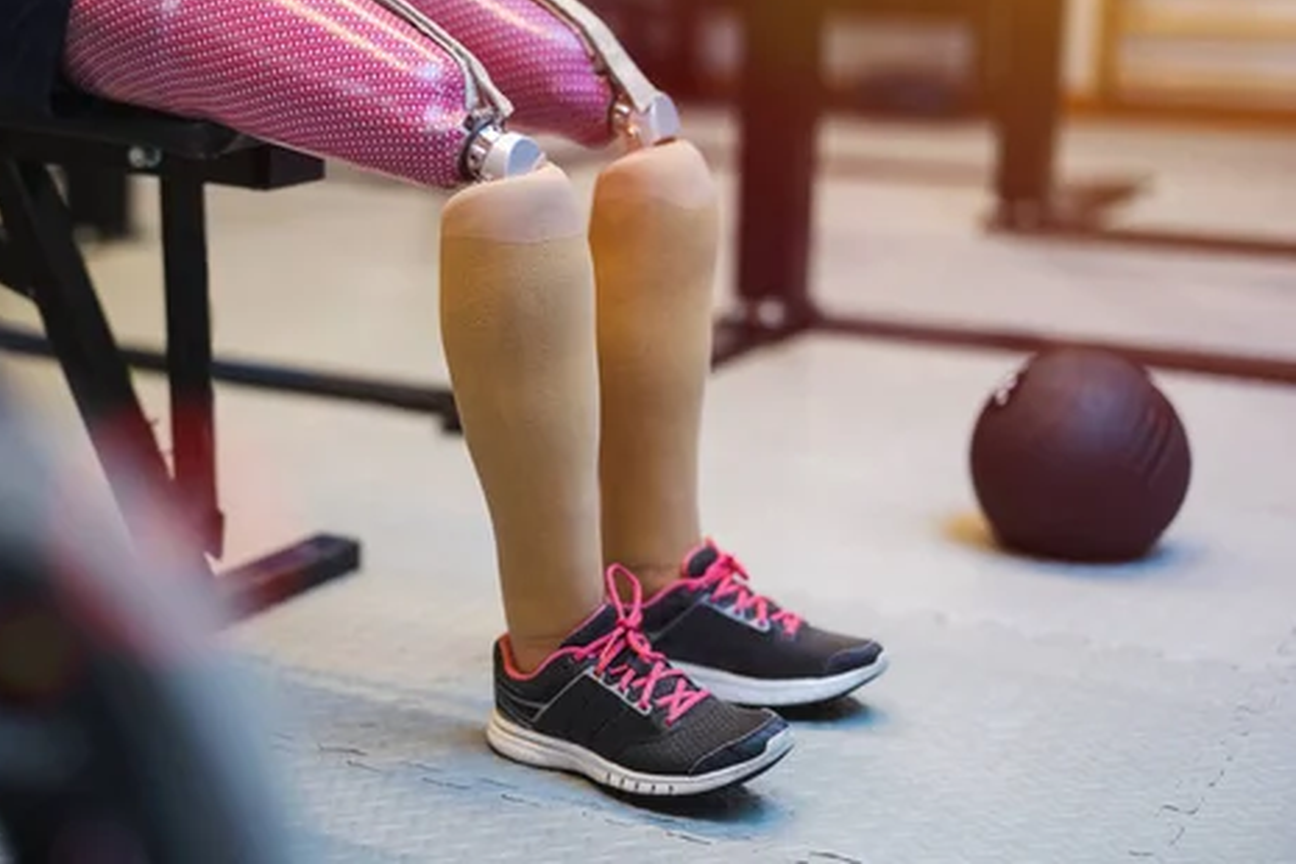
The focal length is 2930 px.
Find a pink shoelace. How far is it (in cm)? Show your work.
Pixel: (636, 653)
Endpoints: (606, 572), (673, 723)
Size in pixels = sqrt((673 - 606)**2 + (723 - 572)**2) = 165 px
True size ~ 13.1 cm
Distance = focal length * true size / size in pixels = 2930 * 13.1 / 165 = 232.6 cm
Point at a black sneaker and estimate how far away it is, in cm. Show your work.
Pixel: (628, 712)
Endpoints: (497, 675), (784, 756)
Size in pixels = sqrt((784 - 497)**2 + (756 - 675)**2) = 298 px
True size ~ 23.6 cm
Distance = focal length * true size / size in pixels = 2930 * 23.6 / 298 = 232.0 cm
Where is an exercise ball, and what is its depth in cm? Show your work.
Pixel: (1080, 458)
Endpoints: (982, 413), (1180, 505)
Size in pixels = sqrt((1180 - 982)**2 + (505 - 413)**2) = 218 px
True size ~ 21.2 cm
Distance = focal length * true size / size in pixels = 2930 * 21.2 / 218 = 284.9 cm
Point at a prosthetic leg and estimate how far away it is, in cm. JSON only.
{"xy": [402, 124], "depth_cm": 226.4}
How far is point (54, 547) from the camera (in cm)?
137.4
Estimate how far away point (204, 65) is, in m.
2.33
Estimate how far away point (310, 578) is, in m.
2.84
